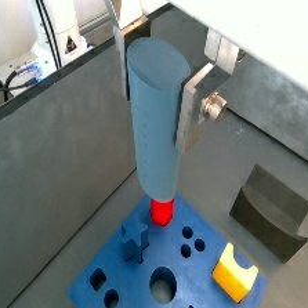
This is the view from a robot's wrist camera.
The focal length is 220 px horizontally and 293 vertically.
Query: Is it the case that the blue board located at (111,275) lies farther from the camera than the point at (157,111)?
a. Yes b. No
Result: a
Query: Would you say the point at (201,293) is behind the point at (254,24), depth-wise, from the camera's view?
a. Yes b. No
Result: a
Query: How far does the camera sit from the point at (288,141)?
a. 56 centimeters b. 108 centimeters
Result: a
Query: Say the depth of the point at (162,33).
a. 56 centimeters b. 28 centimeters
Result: a
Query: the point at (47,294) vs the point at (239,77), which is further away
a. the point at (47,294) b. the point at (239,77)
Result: b
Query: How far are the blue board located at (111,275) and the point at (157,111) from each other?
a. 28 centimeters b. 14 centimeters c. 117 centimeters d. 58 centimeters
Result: a
